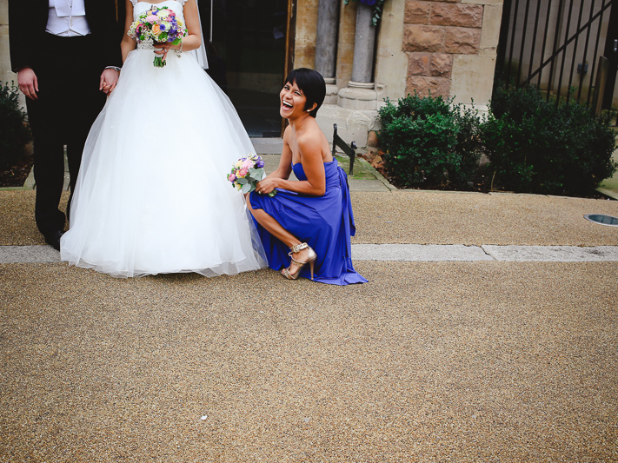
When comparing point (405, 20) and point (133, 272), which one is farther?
point (405, 20)

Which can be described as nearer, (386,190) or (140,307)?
(140,307)

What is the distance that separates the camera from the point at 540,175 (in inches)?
254

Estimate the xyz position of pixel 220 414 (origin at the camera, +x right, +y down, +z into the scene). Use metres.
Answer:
(-0.38, 0.78, 2.45)

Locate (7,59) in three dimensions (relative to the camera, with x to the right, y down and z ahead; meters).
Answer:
(-3.40, -1.94, 6.52)

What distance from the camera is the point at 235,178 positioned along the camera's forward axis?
143 inches

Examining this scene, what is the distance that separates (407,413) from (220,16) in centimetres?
619

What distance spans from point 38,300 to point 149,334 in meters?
0.79

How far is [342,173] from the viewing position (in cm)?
396

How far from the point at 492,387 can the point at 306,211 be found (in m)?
1.58

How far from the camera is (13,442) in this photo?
2.23m

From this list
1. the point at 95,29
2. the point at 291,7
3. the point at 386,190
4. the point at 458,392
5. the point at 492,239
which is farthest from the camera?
the point at 291,7

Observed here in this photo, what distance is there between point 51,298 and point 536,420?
2683mm

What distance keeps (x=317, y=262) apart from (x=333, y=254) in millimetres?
121

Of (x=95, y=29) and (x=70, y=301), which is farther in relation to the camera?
(x=95, y=29)

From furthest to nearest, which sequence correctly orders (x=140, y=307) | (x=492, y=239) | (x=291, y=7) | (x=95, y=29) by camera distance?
1. (x=291, y=7)
2. (x=492, y=239)
3. (x=95, y=29)
4. (x=140, y=307)

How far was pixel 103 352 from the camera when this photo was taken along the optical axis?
287 cm

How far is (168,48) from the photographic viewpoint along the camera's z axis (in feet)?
12.6

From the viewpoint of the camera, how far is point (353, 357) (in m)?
2.93

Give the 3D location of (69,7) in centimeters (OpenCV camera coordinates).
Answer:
(-159, -149, 383)

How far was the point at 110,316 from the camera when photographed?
320 centimetres

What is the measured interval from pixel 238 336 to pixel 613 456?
181 cm

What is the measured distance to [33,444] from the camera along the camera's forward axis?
223cm
